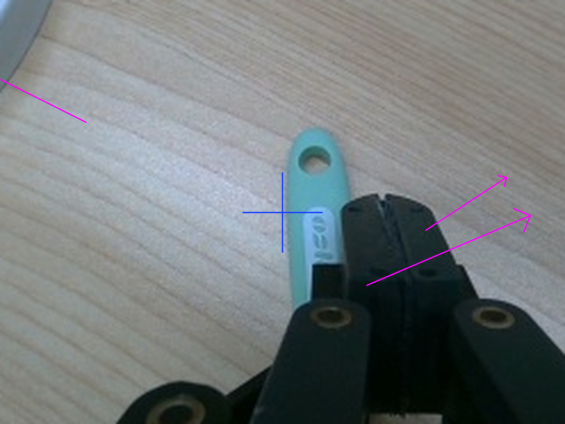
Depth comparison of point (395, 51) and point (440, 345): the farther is point (395, 51).
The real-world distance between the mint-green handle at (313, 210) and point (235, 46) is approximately 55 mm.
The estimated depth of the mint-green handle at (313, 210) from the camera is 113 mm.
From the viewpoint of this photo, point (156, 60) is 139 mm away.
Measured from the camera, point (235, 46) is 137 mm away.
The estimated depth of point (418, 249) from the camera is 81 mm.
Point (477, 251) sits 112 mm from the camera.
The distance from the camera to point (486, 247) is 112 mm.
